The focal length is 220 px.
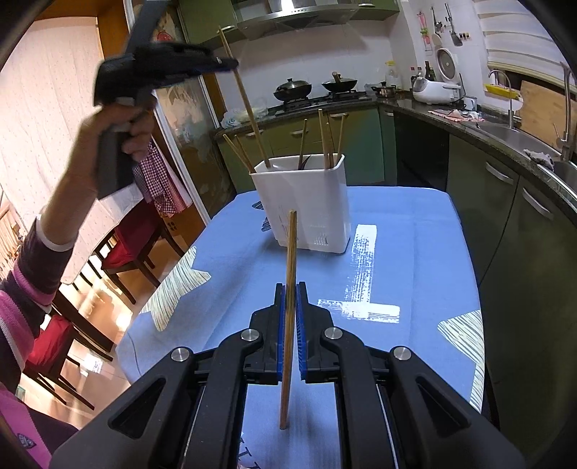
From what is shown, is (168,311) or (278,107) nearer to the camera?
(168,311)

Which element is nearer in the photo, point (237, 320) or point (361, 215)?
point (237, 320)

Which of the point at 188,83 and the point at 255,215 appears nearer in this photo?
the point at 255,215

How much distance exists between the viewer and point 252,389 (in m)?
0.229

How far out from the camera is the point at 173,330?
12.88 inches

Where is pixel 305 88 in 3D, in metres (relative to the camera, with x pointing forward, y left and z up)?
(1.473, -0.151, 1.182)

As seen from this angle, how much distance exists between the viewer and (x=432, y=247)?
32.4 cm

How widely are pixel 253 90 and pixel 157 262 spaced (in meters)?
1.861

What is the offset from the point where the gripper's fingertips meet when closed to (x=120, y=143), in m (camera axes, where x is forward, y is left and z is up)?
(0.023, 0.159, 0.127)

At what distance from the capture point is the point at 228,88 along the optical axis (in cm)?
174.0

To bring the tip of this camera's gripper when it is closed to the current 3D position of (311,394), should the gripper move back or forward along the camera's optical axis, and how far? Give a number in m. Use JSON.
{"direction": "forward", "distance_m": 0.081}

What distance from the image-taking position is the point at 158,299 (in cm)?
39.8

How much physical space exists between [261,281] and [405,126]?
3.984 ft

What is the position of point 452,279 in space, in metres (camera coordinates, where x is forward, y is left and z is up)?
(0.265, -0.251, -0.063)

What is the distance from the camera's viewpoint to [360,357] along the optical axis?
6.5cm

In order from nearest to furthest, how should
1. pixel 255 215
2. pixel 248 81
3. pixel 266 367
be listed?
pixel 266 367 → pixel 255 215 → pixel 248 81

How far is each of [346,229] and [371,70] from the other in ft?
6.929

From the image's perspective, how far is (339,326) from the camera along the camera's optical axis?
0.893ft

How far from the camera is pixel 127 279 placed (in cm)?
178.7

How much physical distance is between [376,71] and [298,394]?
2.390 meters

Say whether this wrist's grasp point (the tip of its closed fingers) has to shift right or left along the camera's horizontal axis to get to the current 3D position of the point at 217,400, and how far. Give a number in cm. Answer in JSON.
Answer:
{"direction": "left", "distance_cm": 2.1}

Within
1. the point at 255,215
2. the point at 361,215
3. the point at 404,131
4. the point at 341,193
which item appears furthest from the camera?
the point at 404,131

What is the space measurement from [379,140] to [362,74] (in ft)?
2.584

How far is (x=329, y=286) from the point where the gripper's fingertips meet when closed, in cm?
21.3

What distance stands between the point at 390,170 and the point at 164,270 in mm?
2041

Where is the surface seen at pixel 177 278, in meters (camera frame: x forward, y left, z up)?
(0.436, 0.237, -0.087)

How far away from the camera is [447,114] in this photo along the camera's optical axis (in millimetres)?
697
